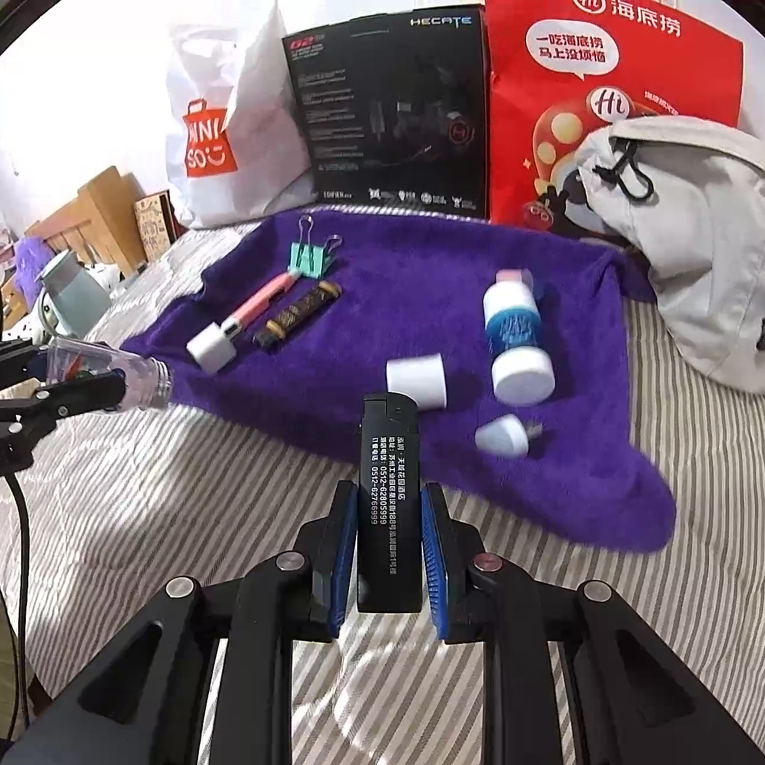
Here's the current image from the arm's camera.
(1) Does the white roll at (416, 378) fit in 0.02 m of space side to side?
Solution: No
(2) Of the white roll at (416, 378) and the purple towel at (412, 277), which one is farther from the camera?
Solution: purple towel
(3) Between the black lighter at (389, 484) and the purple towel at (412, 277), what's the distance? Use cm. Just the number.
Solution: 21.4
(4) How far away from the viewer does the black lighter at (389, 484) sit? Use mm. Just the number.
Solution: 118
